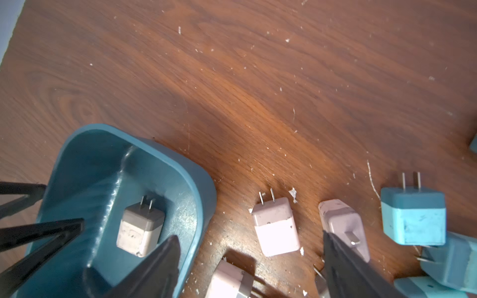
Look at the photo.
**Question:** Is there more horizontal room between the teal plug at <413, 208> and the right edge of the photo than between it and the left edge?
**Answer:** no

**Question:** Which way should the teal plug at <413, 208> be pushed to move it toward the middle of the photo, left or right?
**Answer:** left

